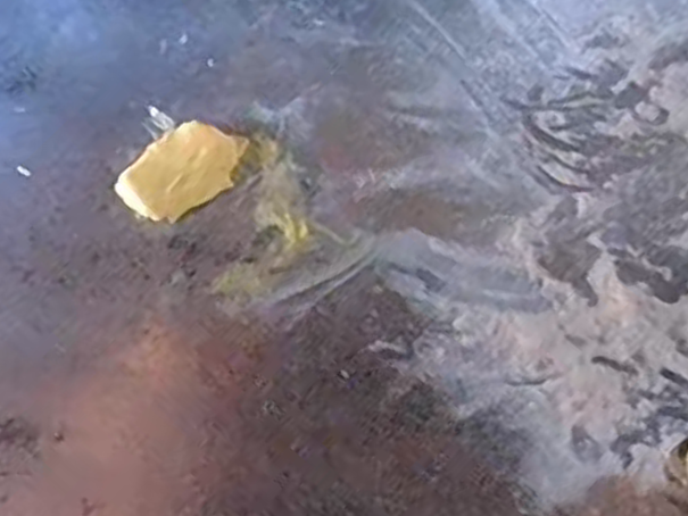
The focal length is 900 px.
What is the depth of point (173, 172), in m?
0.737
